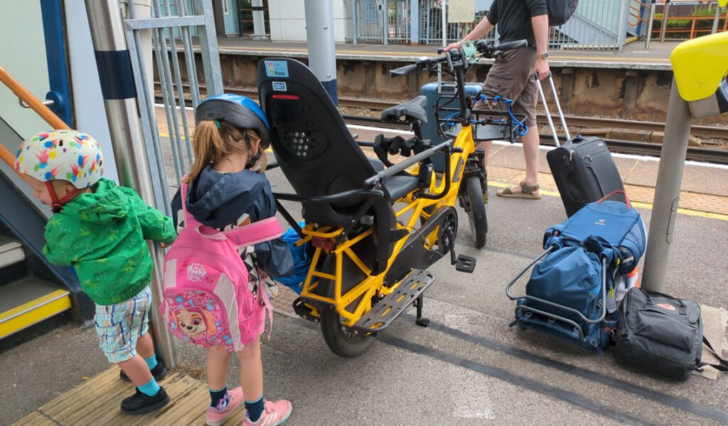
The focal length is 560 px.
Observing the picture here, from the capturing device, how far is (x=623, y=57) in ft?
42.5

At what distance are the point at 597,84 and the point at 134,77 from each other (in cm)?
1147

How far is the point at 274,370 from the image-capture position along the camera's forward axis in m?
3.04

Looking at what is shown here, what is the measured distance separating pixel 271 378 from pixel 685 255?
3.25 m

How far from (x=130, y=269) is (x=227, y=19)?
22.9 metres

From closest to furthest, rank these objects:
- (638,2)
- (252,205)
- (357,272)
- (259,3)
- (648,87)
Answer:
(252,205) → (357,272) → (648,87) → (638,2) → (259,3)

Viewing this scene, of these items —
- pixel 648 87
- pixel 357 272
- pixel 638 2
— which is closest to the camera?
pixel 357 272

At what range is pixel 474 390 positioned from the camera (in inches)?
113

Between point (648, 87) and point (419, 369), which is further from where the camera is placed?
point (648, 87)

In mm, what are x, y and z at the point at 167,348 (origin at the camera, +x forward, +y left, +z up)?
(2945, 1035, -712)

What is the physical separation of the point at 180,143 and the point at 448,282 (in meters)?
2.08

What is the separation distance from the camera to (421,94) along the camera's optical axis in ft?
18.4

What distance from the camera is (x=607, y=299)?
309 centimetres

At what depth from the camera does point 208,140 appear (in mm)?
2145

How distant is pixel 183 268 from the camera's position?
219cm

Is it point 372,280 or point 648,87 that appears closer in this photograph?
point 372,280

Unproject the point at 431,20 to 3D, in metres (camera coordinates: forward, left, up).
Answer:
(17.72, -2.15, 6.08)

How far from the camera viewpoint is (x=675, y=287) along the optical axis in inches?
150

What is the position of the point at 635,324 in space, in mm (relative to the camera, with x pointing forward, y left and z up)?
(2965, -1438, -592)

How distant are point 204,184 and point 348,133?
71 centimetres

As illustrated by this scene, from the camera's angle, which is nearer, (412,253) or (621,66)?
(412,253)

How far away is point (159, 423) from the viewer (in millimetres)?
2582

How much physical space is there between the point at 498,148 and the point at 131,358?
5577 mm
